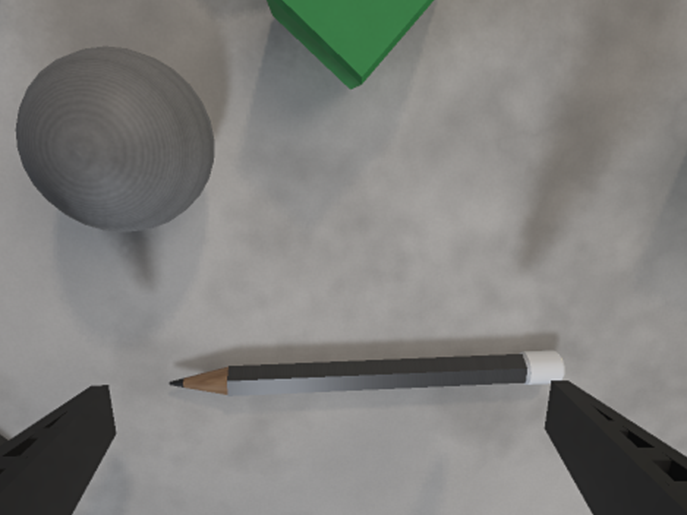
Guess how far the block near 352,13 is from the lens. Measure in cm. 9.1 centimeters
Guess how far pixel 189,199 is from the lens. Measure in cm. 10.4 centimeters
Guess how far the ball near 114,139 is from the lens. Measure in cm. 8.6 centimeters
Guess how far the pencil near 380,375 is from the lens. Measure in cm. 13.9 centimeters
